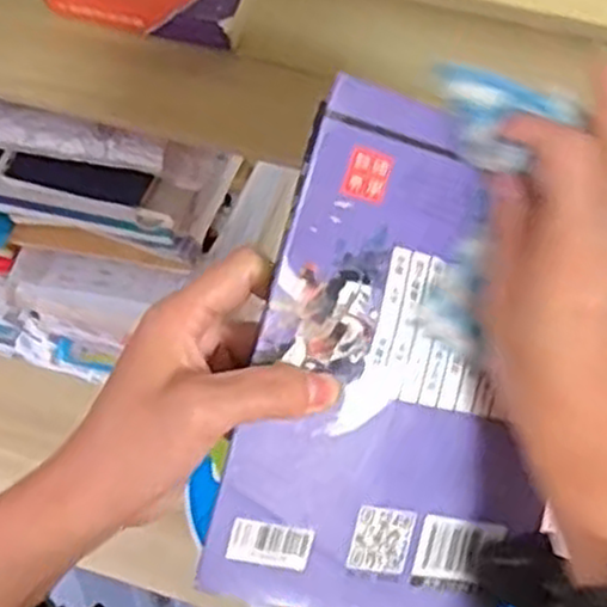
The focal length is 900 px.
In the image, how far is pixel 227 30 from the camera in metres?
0.669

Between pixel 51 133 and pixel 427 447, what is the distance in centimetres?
56.1

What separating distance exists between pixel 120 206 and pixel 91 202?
0.093 feet

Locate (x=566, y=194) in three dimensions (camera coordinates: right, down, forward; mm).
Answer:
(100, -41, 338)

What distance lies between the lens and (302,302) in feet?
1.168

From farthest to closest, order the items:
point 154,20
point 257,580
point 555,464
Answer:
point 154,20
point 257,580
point 555,464

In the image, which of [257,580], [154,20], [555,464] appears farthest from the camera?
[154,20]

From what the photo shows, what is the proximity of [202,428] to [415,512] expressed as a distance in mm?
104

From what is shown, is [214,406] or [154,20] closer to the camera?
[214,406]

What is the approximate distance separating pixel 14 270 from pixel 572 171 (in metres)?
0.688

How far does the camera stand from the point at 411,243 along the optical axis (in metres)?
0.368

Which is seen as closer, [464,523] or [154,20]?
[464,523]

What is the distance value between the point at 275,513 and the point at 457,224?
0.139m

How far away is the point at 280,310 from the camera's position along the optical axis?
35.4cm

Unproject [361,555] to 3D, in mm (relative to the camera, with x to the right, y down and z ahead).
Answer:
(24, 103, 379)

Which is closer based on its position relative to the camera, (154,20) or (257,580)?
(257,580)

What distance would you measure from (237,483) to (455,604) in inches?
4.44

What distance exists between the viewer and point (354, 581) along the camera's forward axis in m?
0.379

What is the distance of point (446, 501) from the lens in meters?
0.389

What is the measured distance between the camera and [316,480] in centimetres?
37.1

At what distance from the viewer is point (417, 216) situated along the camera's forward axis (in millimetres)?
367

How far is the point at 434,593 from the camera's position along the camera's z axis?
0.392 m

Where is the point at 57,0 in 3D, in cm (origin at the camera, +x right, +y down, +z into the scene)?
(-18.6, -23.0, 68.0)
